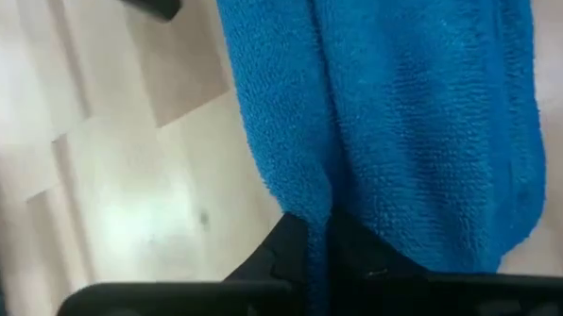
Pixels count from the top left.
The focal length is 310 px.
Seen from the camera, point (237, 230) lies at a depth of 126 millimeters.
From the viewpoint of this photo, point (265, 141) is 96 millimeters away.
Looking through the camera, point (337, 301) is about 76 millimeters away.
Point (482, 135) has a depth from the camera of 81 millimeters.
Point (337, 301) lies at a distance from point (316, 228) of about 21 millimeters.
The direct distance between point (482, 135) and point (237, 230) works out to 91 millimeters.
